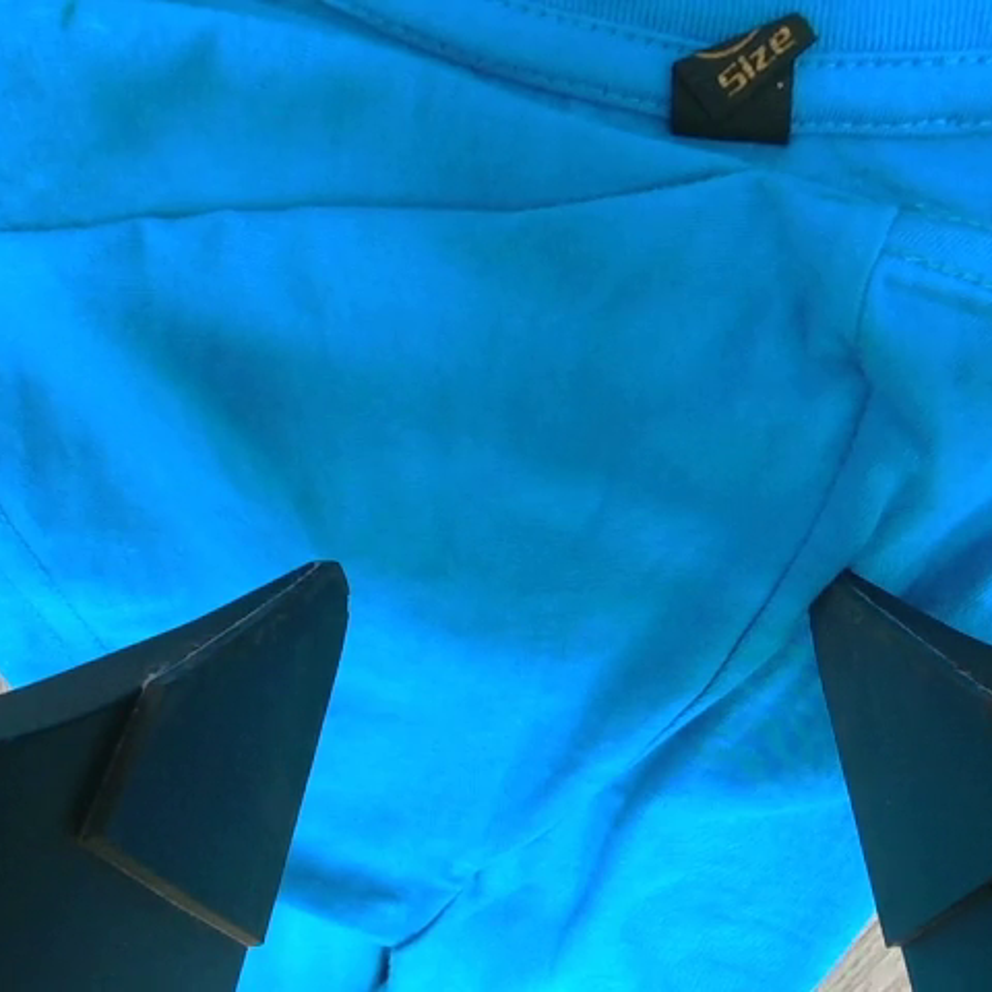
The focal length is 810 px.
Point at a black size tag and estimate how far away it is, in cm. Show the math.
Pixel: (742, 79)
Edge pixels: (671, 69), (791, 80)
Apparent span = sqrt((791 - 671)^2 + (80 - 69)^2) = 121 px
Actual span: about 1.7 cm
Distance from the camera = focal length * actual span / apparent span = 810 * 1.7 / 121 = 11.4 cm
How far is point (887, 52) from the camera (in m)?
0.111
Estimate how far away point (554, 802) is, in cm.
18.4
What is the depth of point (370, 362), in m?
0.150
